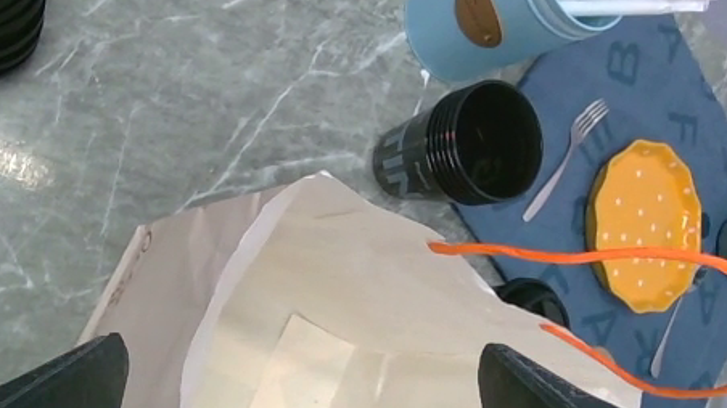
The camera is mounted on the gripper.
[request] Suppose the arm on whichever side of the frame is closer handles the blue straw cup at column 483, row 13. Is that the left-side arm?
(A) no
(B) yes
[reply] A
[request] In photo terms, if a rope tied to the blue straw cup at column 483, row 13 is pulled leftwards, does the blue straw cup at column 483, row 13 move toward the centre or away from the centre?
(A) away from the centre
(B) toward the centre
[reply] B
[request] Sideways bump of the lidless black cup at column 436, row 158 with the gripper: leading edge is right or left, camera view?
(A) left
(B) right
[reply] B
